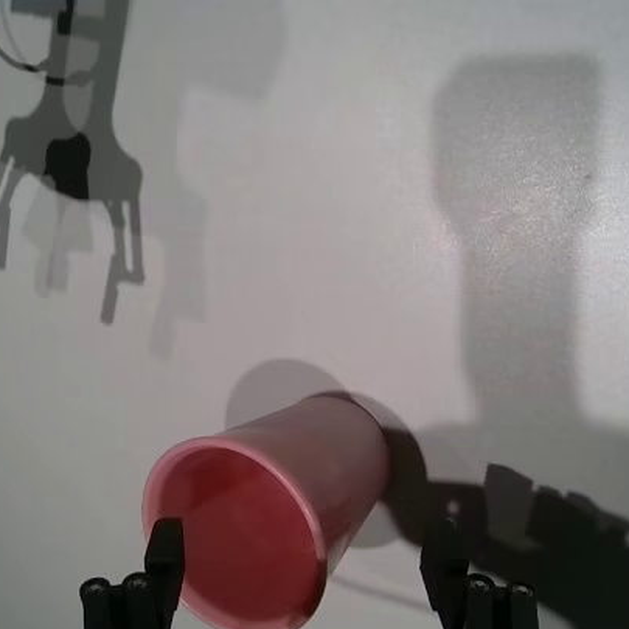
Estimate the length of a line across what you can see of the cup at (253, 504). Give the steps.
Physical size: about 9.4 cm
Opposite edges: (192, 611), (316, 396)
Size in the image = sqrt((316 - 192)^2 + (611 - 396)^2) = 248 px
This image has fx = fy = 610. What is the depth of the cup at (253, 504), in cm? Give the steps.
Depth = focal length * physical size / size in the image = 610 * 9.4 / 248 = 23.1 cm
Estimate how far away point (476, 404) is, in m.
0.222
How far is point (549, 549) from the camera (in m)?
0.220
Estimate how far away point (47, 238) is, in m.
0.316
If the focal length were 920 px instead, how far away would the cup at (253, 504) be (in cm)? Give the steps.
Depth = focal length * physical size / size in the image = 920 * 9.4 / 248 = 34.9 cm
